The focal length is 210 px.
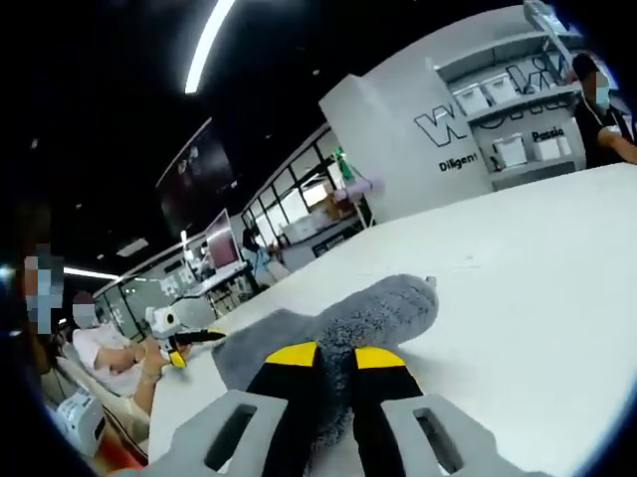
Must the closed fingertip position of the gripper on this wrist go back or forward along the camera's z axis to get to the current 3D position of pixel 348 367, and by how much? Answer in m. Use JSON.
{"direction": "back", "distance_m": 0.031}

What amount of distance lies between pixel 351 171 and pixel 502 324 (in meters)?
2.533

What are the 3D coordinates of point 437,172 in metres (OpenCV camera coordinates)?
(1.301, -0.919, 2.213)

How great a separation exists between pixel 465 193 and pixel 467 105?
1.123 meters

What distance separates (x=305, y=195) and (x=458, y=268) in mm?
4637

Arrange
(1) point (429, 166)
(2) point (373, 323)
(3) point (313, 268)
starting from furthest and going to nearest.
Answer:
(1) point (429, 166) → (3) point (313, 268) → (2) point (373, 323)

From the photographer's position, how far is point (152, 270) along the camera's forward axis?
4.166 meters

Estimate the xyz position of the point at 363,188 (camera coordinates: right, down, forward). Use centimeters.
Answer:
(39.3, -70.2, 239.4)

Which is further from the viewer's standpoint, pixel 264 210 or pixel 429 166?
pixel 264 210

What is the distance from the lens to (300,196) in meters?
4.835

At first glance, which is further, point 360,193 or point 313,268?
point 360,193

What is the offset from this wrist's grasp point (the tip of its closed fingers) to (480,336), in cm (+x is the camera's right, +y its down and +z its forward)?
(14.1, 3.5, 3.3)

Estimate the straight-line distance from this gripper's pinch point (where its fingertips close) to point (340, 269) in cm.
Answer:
51.7

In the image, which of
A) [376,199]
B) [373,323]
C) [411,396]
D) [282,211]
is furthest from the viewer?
[282,211]

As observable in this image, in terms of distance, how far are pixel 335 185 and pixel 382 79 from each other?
2.292m

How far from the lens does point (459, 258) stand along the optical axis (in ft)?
1.119

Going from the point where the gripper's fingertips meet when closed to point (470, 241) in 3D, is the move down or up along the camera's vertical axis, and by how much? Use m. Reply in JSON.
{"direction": "up", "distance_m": 0.068}

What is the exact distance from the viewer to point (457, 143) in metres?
1.887

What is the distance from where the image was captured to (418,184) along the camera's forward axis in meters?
2.429

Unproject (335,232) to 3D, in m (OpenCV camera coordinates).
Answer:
(0.069, -0.194, 2.586)

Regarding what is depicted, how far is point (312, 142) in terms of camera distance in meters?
3.877

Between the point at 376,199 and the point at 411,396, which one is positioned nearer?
the point at 411,396

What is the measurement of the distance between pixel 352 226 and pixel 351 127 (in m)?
1.408

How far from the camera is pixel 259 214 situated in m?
6.204

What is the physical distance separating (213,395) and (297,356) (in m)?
0.286

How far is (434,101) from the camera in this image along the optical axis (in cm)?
180.7

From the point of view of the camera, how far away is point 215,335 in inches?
17.04
